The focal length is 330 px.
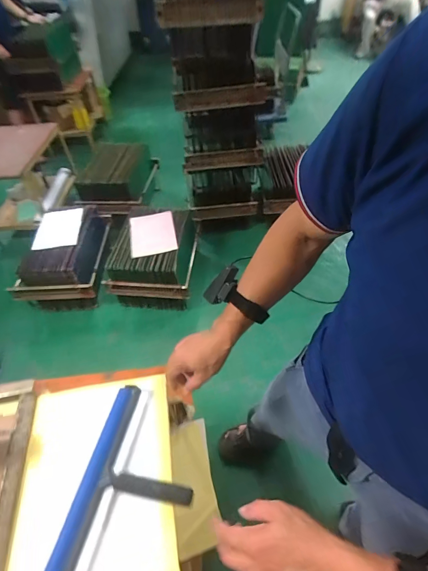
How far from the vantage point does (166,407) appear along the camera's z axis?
0.65 metres

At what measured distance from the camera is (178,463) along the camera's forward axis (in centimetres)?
72.2

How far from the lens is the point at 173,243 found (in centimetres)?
165.3

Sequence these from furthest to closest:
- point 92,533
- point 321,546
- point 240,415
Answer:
1. point 240,415
2. point 92,533
3. point 321,546

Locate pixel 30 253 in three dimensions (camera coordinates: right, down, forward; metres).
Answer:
(-0.861, -0.150, 1.551)

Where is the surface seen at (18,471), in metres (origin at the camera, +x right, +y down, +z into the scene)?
(-0.331, 0.315, 0.559)

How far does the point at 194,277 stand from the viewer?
5.794ft

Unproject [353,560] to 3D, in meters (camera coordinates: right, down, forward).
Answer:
(0.143, 0.282, 0.338)

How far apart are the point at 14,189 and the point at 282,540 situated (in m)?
2.55

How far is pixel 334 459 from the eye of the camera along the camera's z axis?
1.841 feet

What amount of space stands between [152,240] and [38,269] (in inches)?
21.71

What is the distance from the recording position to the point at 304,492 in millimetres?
1229

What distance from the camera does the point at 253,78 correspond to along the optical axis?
159.8cm

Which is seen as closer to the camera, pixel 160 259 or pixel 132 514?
pixel 132 514

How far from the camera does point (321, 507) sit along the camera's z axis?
1.20 meters

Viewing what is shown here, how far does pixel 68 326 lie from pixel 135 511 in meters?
1.44

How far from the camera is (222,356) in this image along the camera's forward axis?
1.745 ft

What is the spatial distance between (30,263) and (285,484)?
4.758 ft

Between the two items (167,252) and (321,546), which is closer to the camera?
(321,546)

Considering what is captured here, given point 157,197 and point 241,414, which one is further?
point 157,197

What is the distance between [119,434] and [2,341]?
1398 millimetres

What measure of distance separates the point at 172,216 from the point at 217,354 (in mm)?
1402

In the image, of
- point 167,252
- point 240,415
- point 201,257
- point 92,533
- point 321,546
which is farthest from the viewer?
point 201,257
